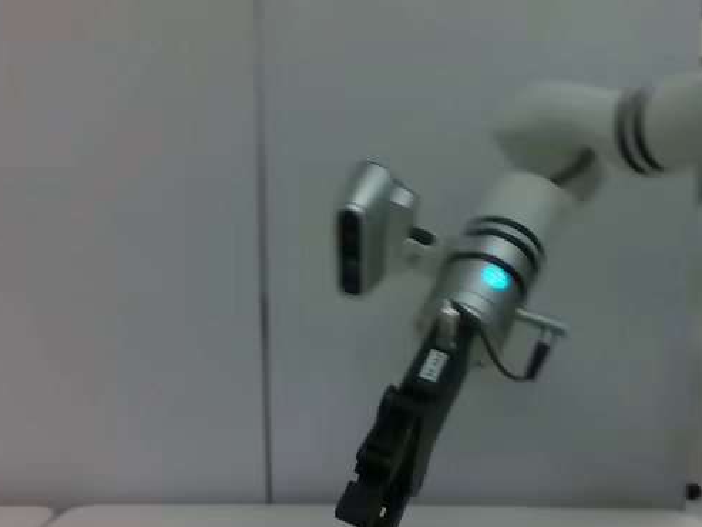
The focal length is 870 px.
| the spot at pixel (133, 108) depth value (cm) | 82.9 |
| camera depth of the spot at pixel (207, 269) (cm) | 83.6 |
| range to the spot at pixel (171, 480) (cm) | 85.7 |
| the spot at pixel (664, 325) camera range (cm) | 80.0 |
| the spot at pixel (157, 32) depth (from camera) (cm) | 82.1 |
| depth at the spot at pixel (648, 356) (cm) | 80.3 |
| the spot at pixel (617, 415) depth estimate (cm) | 81.0 |
